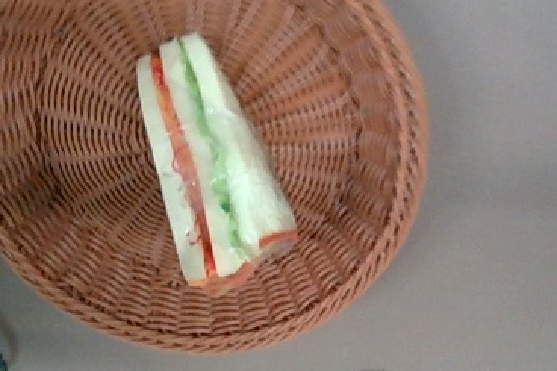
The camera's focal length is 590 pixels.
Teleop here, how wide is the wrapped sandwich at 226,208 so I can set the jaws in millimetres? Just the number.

61

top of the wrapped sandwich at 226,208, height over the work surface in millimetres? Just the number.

135

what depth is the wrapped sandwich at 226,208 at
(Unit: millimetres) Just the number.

306

